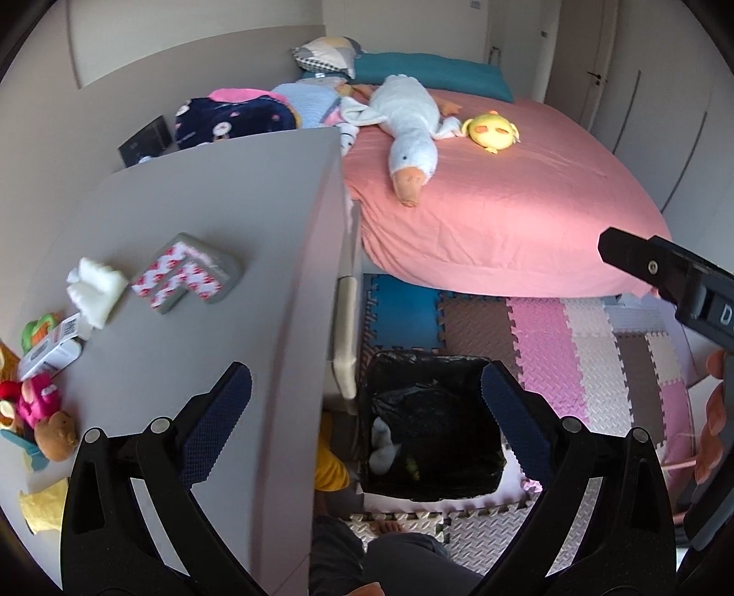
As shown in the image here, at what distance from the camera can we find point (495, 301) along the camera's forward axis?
1037 millimetres

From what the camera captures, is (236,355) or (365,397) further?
(365,397)

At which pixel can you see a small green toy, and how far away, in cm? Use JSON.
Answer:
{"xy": [413, 468], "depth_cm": 67.1}

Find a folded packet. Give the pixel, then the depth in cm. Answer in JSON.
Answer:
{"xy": [186, 275], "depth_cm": 17.0}

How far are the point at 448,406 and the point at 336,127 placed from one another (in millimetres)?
774

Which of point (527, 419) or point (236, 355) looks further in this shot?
point (236, 355)

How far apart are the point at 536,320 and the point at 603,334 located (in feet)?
1.265

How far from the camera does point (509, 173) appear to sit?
0.786m

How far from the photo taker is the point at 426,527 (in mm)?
587

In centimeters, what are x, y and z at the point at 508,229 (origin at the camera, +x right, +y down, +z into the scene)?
(42.7, -19.4, 77.0)

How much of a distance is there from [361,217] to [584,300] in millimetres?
1077

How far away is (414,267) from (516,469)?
2.479 feet

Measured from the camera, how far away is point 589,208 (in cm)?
71.7

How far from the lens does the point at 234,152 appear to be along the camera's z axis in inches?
12.10

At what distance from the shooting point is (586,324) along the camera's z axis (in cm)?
95.6

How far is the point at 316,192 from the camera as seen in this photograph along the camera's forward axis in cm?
24.3

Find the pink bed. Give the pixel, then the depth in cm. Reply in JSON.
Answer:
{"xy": [505, 220], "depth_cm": 75.1}

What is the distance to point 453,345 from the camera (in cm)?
93.8

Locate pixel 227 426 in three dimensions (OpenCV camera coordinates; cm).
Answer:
(-4.9, 4.7, 8.3)

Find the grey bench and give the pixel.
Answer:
[207,239]

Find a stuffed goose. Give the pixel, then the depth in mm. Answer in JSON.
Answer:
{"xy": [411, 133], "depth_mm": 731}

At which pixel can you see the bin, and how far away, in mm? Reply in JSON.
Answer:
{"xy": [427, 431], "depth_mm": 740}

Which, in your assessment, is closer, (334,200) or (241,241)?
(241,241)
